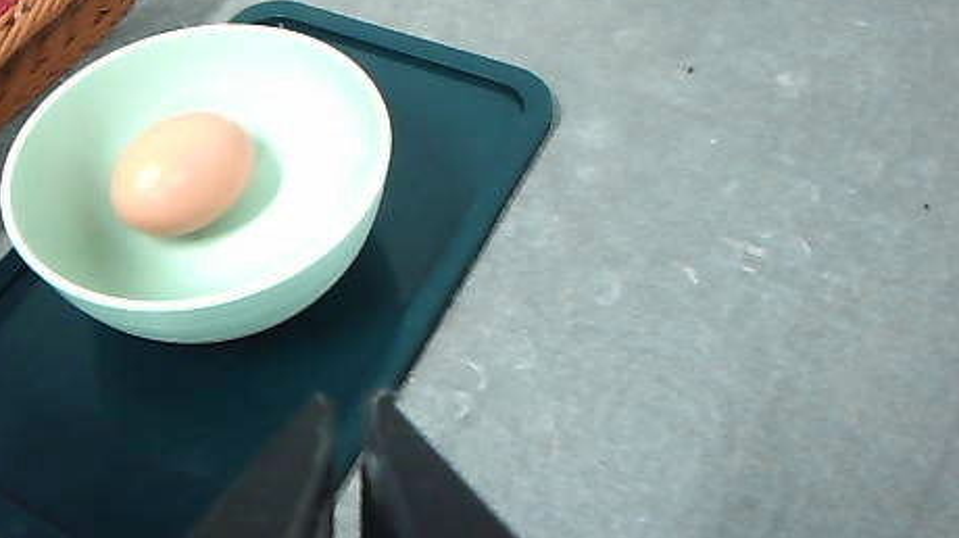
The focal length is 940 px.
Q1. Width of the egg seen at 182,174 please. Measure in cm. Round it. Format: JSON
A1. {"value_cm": 5}

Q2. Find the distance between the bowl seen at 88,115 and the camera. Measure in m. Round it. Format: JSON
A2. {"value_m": 0.35}

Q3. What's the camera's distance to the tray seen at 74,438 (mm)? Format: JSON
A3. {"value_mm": 321}

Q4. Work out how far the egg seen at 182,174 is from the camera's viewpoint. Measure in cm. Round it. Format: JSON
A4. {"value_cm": 35}

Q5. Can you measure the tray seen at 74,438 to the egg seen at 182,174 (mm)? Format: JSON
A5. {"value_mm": 99}

